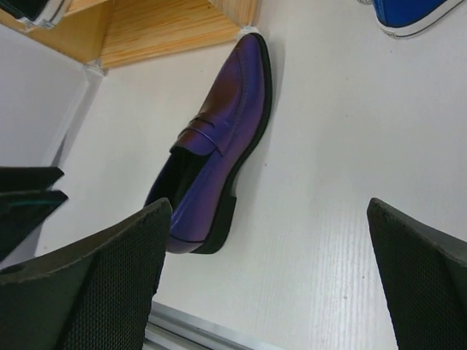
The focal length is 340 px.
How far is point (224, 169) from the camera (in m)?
0.403
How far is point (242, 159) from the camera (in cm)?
43.5
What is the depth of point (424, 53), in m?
0.359
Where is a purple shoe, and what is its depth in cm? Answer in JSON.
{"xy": [209, 151], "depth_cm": 38.4}
